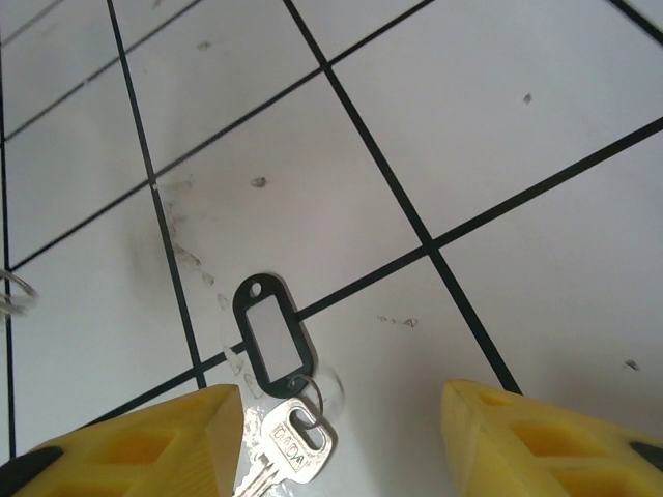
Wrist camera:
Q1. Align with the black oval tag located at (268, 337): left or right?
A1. left

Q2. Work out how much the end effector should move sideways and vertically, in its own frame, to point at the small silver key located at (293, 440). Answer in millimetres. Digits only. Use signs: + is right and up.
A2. (-15, -45)

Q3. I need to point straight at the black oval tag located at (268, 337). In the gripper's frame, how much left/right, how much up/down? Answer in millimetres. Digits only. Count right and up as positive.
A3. (-25, -23)

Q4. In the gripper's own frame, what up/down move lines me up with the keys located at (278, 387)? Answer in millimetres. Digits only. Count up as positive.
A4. -35

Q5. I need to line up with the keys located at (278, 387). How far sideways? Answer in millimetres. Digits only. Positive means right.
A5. -21

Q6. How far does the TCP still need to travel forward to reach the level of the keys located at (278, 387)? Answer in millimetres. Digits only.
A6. 40

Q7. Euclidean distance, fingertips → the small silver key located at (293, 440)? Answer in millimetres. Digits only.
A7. 54

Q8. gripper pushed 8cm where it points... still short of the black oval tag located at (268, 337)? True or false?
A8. false

